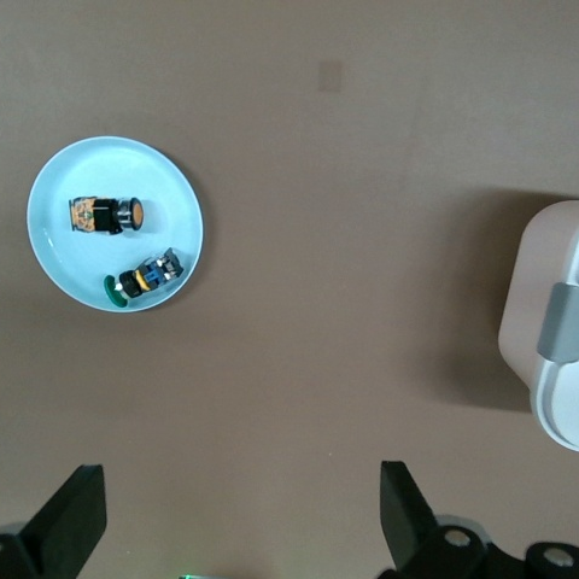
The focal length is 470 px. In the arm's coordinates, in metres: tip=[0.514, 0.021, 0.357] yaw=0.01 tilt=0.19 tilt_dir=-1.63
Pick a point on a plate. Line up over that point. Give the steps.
Plate: pixel (113, 170)
Going straight down, the gripper lands at: (269, 258)
Offset right in the picture: about -0.162 m
Offset up in the picture: about 0.099 m
Picture right, in the arm's axes = (cos(yaw), sin(yaw)) = (cos(0.01), sin(0.01)) = (1.000, 0.010)
Picture up, in the arm's axes = (-sin(yaw), cos(yaw)) = (-0.010, 1.000)
Move = offset right * picture right + offset up * picture up = -0.162 * (1.000, 0.010) + 0.099 * (-0.010, 1.000) = (-0.163, 0.097) m
New position = tip + move = (0.514, 0.021) + (-0.163, 0.097) = (0.351, 0.118) m
Length of the move = sqrt((-0.163)^2 + 0.097^2) = 0.190 m
Lined up already (within 0.02 m)? 0.190 >= 0.02, so no
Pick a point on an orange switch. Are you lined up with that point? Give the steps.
Orange switch: pixel (106, 214)
Going straight down, the gripper lands at: (269, 258)
Offset right in the picture: about -0.163 m
Offset up in the picture: about 0.057 m
Picture right, in the arm's axes = (cos(yaw), sin(yaw)) = (cos(0.01), sin(0.01)) = (1.000, 0.010)
Picture up, in the arm's axes = (-sin(yaw), cos(yaw)) = (-0.010, 1.000)
Move = offset right * picture right + offset up * picture up = -0.163 * (1.000, 0.010) + 0.057 * (-0.010, 1.000) = (-0.164, 0.055) m
New position = tip + move = (0.514, 0.021) + (-0.164, 0.055) = (0.350, 0.076) m
Length of the move = sqrt((-0.164)^2 + 0.055^2) = 0.173 m
Lined up (within 0.02 m)? 0.173 >= 0.02, so no
